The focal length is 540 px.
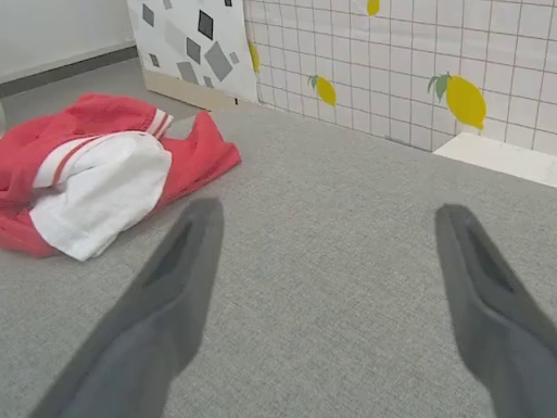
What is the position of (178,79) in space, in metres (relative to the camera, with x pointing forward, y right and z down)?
(1.460, -0.277, -0.357)

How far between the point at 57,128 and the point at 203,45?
0.979 meters

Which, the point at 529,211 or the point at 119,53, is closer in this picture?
the point at 529,211

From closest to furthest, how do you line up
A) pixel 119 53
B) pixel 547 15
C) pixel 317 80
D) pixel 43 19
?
pixel 547 15 → pixel 317 80 → pixel 43 19 → pixel 119 53

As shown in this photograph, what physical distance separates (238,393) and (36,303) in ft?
0.477

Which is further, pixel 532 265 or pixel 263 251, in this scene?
pixel 263 251

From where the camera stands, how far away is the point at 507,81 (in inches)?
30.96

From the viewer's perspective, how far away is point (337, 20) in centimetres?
97.0

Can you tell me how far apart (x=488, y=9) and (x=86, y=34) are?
1.437m

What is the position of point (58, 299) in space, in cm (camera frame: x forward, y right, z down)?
(31.4, -12.6, 5.1)

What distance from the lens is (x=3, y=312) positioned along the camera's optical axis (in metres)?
0.312

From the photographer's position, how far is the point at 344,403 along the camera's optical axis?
227 millimetres

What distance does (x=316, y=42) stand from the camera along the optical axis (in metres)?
1.033

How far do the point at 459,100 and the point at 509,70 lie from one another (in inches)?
4.12

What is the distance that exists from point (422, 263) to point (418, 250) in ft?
0.041

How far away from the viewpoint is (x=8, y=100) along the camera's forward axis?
5.459 feet

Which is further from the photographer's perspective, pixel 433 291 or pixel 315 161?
pixel 315 161

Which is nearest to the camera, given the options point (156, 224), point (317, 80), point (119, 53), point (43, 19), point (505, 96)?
point (156, 224)

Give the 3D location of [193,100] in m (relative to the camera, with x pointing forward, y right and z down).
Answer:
(1.447, -0.233, -0.297)

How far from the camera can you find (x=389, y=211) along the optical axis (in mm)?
345

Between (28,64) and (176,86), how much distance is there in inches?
22.24

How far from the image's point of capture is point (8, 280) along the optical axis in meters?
0.337

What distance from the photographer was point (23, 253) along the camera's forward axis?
14.17 inches
